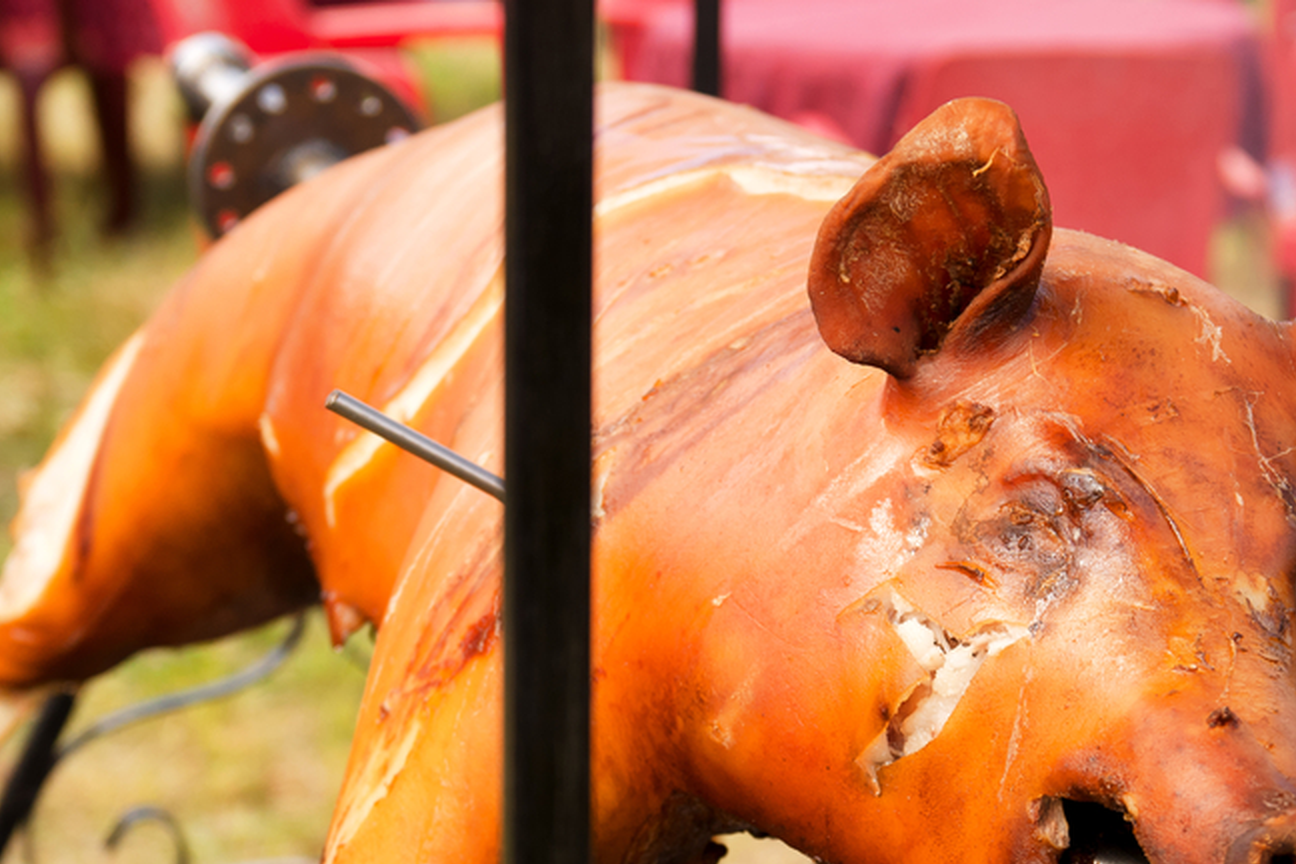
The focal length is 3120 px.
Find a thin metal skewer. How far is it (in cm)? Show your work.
Pixel: (417, 445)
Endpoints: (327, 397), (505, 493)
Size in the image = √((505 - 327)² + (493 - 397)²) = 202 px
Physical size ≈ 6.7 cm
Distance = focal length · physical size / size in the image = 3120 · 6.7 / 202 = 103.5 cm
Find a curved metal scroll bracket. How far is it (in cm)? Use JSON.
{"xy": [125, 825], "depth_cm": 189.0}
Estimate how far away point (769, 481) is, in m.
1.09
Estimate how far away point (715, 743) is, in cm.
109.5
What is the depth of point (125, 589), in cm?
154.5
